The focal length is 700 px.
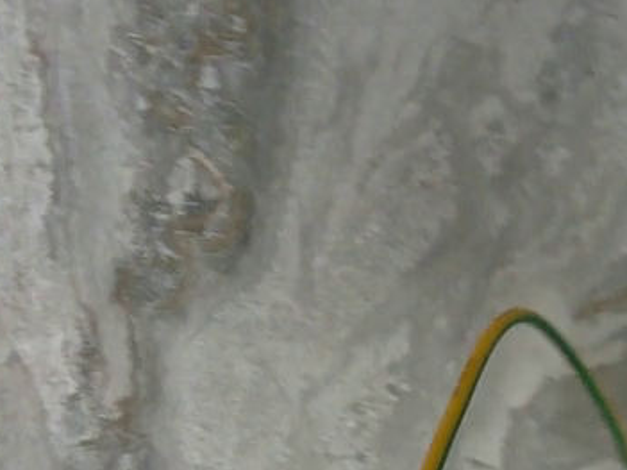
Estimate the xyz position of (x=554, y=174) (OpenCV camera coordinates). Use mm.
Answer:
(37, -9, 105)

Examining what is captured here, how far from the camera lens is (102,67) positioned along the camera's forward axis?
6.44 inches

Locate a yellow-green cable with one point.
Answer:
[458, 408]

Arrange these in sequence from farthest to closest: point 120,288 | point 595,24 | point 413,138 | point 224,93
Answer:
point 120,288 > point 224,93 > point 413,138 > point 595,24

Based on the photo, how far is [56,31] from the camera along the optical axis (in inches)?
6.74

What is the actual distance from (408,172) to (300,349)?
4.3 centimetres

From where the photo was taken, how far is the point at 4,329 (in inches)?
8.01

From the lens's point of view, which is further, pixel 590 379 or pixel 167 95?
pixel 167 95

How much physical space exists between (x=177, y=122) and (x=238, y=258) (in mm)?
31

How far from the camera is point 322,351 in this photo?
0.14m

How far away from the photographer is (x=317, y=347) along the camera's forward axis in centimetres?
13.7

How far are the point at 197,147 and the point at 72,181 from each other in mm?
43

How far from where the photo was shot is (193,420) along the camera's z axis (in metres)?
0.16

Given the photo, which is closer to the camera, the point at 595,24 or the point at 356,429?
the point at 595,24

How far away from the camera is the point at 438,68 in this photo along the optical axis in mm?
115

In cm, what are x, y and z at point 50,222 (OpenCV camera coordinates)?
(-6.4, -0.3, 18.3)

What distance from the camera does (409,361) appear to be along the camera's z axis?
0.12 meters

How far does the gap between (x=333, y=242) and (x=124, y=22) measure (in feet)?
0.22
